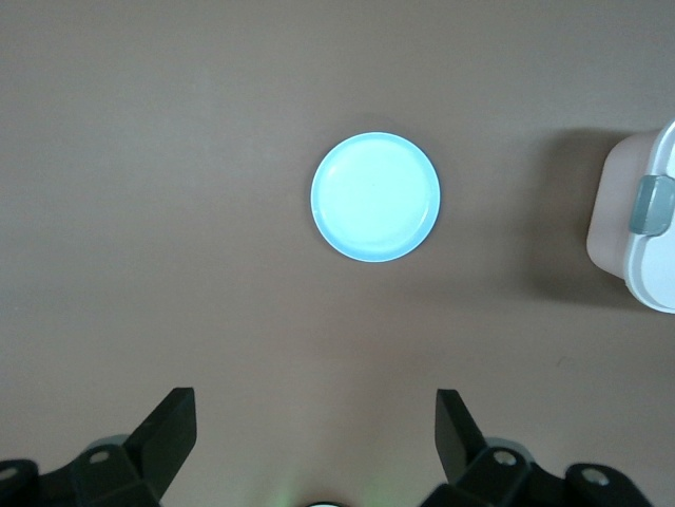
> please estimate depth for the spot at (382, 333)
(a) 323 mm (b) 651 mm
b
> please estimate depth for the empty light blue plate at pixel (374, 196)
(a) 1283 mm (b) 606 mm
b
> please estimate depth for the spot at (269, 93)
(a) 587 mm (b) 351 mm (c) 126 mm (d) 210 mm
a
